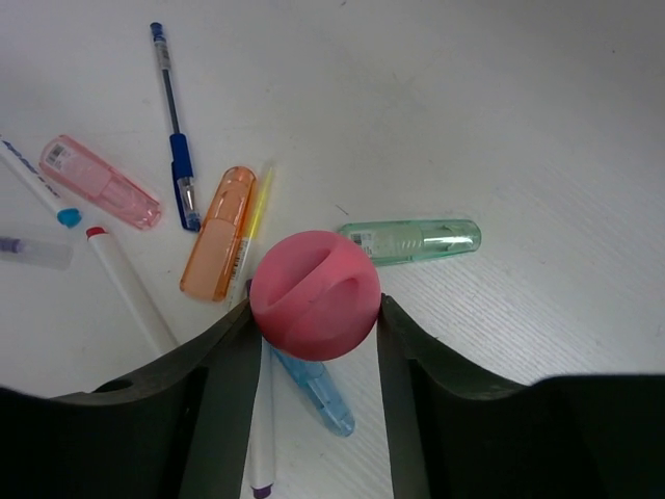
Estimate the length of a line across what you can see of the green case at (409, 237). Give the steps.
True span ≈ 2.5 cm
Opposite edges: (409, 219), (411, 261)
Span in the image = √((411 - 409)² + (261 - 219)²) = 42 px
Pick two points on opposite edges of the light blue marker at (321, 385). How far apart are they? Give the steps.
True span ≈ 1.8 cm
Opposite edges: (307, 396), (332, 378)
Span in the image = √((332 - 307)² + (396 - 378)²) = 31 px
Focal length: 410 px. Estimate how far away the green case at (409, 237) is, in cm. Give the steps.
Depth = focal length · true span / span in the image = 410 · 2.5 / 42 = 24.4 cm
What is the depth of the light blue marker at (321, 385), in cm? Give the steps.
Depth = focal length · true span / span in the image = 410 · 1.8 / 31 = 23.8 cm
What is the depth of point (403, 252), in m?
0.241
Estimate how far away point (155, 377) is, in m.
0.078
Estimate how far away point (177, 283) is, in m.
0.251
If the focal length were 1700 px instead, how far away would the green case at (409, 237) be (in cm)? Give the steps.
Depth = focal length · true span / span in the image = 1700 · 2.5 / 42 = 101.2 cm
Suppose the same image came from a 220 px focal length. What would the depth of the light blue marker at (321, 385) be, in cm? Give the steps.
Depth = focal length · true span / span in the image = 220 · 1.8 / 31 = 12.8 cm
